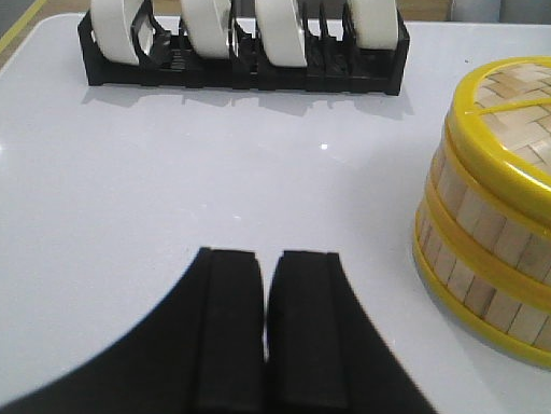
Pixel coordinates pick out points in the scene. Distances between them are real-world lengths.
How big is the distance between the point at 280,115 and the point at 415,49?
0.276 meters

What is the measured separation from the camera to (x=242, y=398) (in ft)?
0.251

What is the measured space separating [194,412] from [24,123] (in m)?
0.610

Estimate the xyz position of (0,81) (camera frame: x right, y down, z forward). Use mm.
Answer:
(-354, -161, 670)

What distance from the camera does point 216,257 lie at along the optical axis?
112mm

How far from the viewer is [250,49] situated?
2.330ft

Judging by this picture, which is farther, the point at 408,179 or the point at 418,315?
the point at 408,179

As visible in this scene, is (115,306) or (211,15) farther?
(211,15)

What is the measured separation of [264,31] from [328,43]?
129 millimetres

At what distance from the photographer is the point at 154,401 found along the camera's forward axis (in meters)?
0.070

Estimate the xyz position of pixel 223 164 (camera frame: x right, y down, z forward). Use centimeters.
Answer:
(-5.6, -4.5, 56.2)

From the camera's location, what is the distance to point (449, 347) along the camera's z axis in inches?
16.17

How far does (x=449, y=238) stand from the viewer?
1.333 ft

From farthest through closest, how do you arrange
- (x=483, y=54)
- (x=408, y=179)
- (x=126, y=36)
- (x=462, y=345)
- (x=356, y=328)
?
(x=483, y=54) → (x=126, y=36) → (x=408, y=179) → (x=462, y=345) → (x=356, y=328)

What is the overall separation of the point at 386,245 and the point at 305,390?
1.375 ft

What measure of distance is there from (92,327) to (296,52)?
1.307 feet

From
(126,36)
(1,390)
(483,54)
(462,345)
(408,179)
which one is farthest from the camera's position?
(483,54)

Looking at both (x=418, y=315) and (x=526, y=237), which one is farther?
(x=418, y=315)

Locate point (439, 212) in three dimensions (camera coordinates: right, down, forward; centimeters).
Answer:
(12.8, 0.4, 41.6)

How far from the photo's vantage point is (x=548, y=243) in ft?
1.107

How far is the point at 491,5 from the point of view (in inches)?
36.89

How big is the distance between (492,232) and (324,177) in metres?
0.216

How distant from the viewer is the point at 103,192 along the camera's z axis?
1.712 ft
